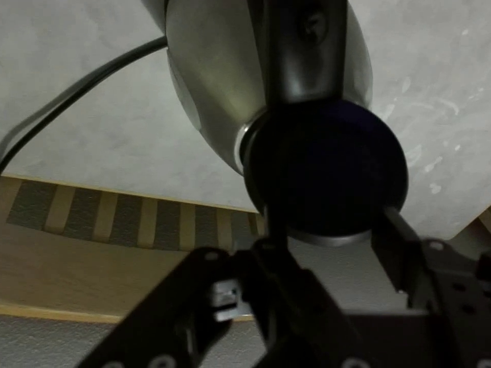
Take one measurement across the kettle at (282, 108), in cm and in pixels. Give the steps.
Actual size ≈ 12.2 cm
Edges: (203, 137), (372, 76)
Size in the image = √((372 − 203)² + (137 − 76)²) = 180 px
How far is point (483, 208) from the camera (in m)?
0.782
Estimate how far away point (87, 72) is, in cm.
40.4
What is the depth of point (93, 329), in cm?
51.5
